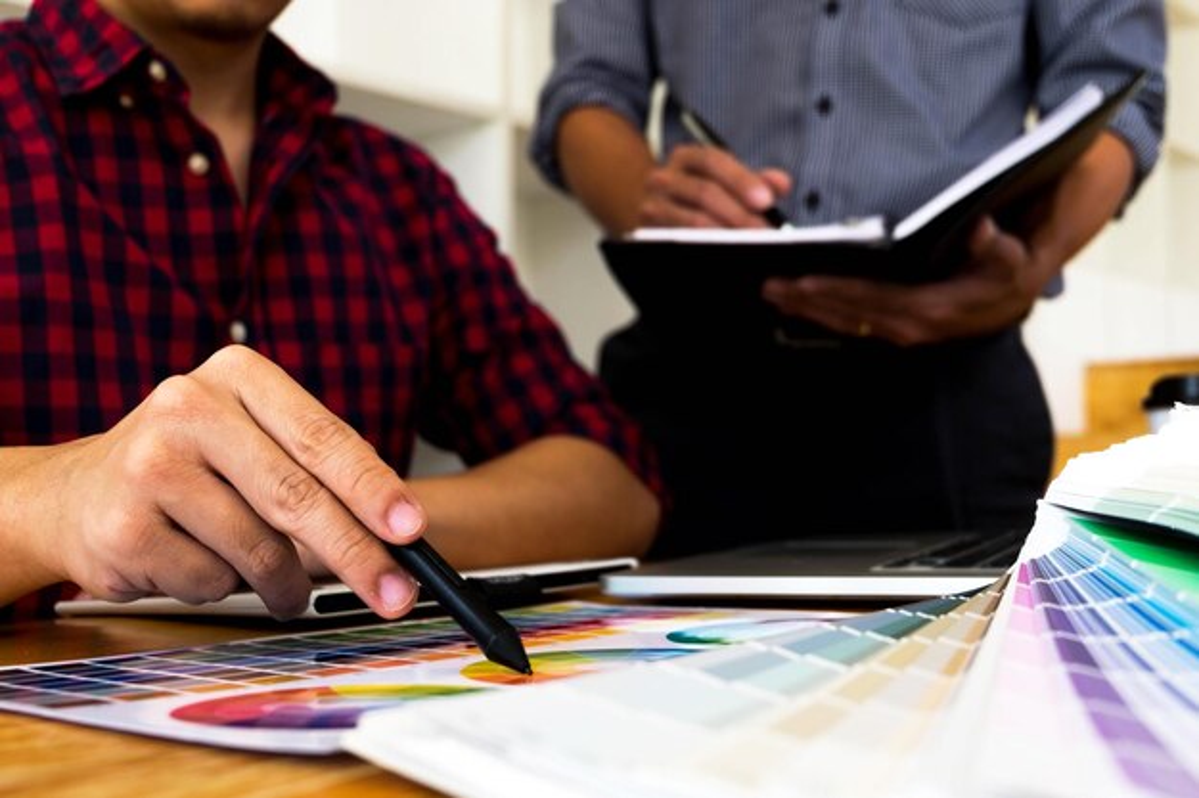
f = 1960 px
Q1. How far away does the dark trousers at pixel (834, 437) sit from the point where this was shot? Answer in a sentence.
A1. The dark trousers at pixel (834, 437) have a depth from the camera of 1.72 meters.

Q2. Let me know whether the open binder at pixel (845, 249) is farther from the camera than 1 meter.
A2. Yes.

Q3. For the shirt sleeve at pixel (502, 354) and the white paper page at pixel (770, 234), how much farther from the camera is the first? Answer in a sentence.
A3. The shirt sleeve at pixel (502, 354) is more remote from the camera than the white paper page at pixel (770, 234) by 0.36 meters.

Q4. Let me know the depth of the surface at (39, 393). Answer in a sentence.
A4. The surface at (39, 393) lies at roughly 1.45 meters from the camera.

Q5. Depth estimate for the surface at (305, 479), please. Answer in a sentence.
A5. Seen from the camera, the surface at (305, 479) lies at a depth of 0.96 meters.

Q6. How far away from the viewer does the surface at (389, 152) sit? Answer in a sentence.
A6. The surface at (389, 152) has a depth from the camera of 1.76 meters.

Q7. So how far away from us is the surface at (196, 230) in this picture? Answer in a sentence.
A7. The surface at (196, 230) appears at a camera distance of 1.55 meters.

